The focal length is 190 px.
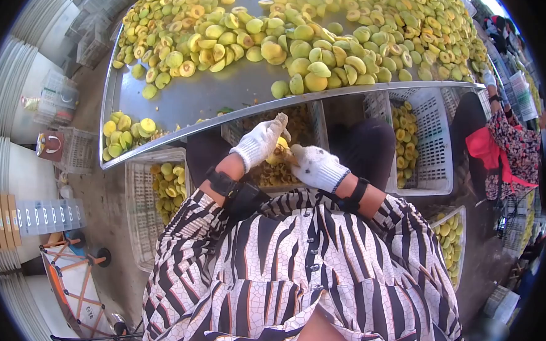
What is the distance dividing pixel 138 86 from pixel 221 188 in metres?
0.618

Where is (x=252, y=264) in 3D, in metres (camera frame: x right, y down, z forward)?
(-0.027, 0.125, 0.230)

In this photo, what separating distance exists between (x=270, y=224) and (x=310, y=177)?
0.128 meters

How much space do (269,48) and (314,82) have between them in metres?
0.162

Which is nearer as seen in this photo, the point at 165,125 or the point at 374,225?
the point at 374,225

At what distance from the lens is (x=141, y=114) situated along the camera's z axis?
1.791 feet

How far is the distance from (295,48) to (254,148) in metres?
0.335

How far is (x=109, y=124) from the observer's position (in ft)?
1.568

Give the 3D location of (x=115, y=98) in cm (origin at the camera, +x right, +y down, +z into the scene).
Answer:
(-68.2, -31.9, 57.2)

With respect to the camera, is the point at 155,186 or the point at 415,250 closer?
the point at 415,250

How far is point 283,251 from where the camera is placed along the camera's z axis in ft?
0.791

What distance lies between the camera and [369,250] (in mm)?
235

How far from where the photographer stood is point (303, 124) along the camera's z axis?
85.0 cm

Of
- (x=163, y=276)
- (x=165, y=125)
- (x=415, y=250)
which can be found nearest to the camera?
(x=163, y=276)

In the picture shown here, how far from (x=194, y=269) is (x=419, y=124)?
1.144m

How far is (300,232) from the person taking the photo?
1.024 feet

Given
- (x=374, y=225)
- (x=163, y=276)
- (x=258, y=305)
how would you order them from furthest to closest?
(x=374, y=225)
(x=163, y=276)
(x=258, y=305)

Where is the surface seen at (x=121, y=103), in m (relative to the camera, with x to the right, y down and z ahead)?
(-0.622, -0.284, 0.562)

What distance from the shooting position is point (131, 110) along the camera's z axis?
1.820 ft

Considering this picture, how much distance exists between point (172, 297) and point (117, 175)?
1170mm

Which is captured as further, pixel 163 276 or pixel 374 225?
pixel 374 225

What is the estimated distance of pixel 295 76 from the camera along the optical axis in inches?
17.76

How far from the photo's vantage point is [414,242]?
25.0 centimetres
